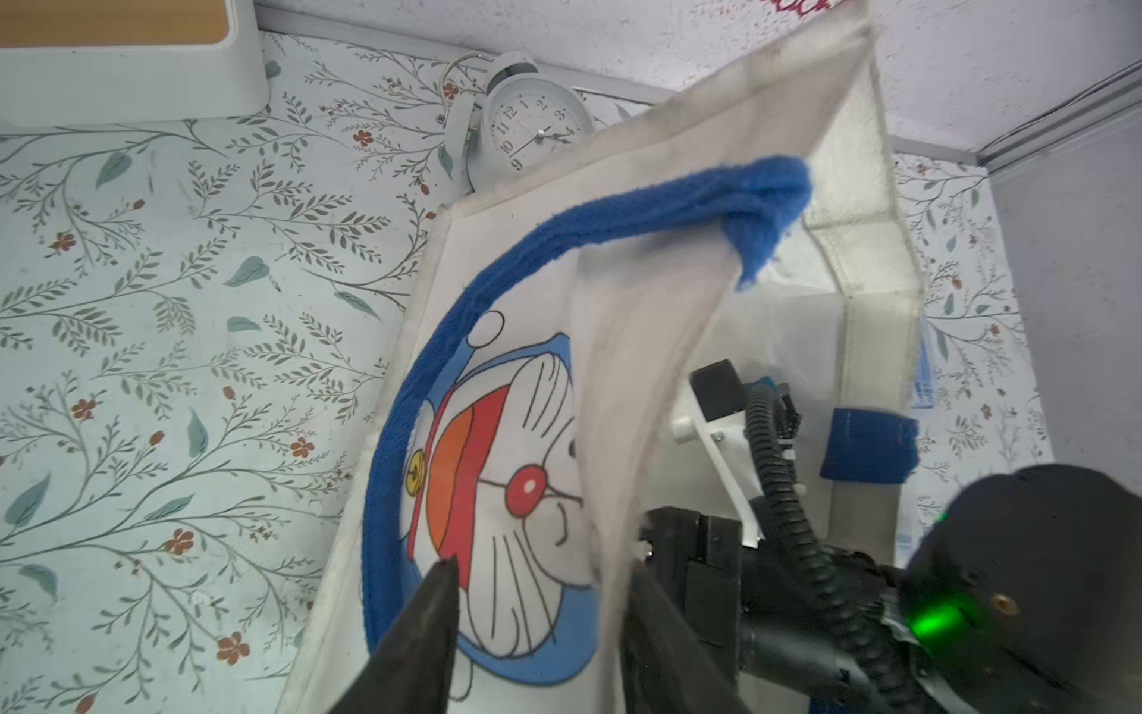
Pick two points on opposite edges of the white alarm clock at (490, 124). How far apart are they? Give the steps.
Physical span ≈ 11.5 cm
Edges: (444, 149), (563, 86)
Span in pixels = √((563 − 444)² + (149 − 86)²) = 135 px
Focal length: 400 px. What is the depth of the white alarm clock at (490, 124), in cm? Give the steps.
Distance = focal length × physical span ÷ span in pixels = 400 × 11.5 ÷ 135 = 34.1 cm
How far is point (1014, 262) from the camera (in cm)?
52.0
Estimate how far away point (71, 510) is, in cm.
25.9
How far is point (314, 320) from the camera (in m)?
0.313
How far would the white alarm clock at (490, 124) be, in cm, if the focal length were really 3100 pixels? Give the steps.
Distance = focal length × physical span ÷ span in pixels = 3100 × 11.5 ÷ 135 = 264.1 cm
